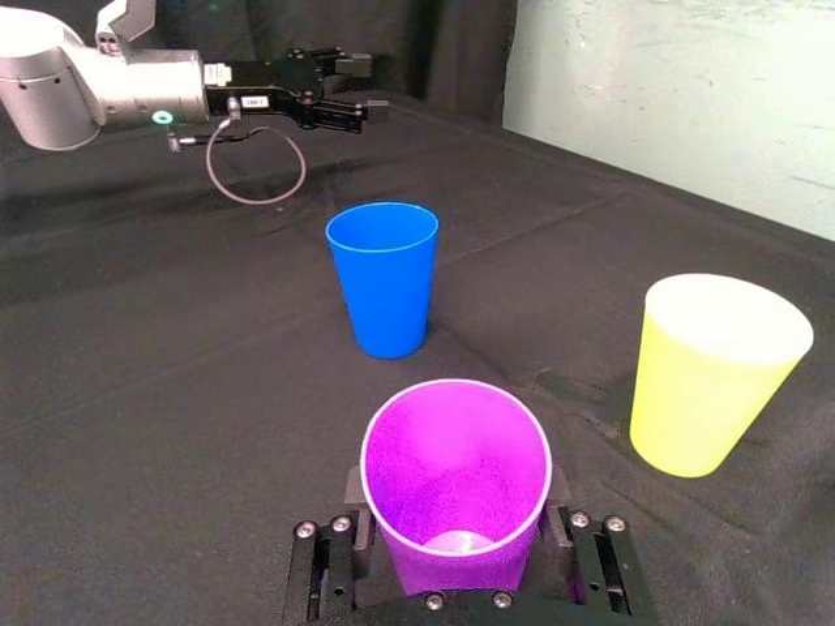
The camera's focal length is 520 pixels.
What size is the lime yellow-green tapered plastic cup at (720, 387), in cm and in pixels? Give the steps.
True span ≈ 9.2 cm
Edge pixels: (710, 472), (734, 278)
Apparent span = √((734 - 710)² + (472 - 278)²) = 195 px
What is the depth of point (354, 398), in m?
0.296
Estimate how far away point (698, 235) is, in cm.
44.3
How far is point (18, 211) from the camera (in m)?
0.523
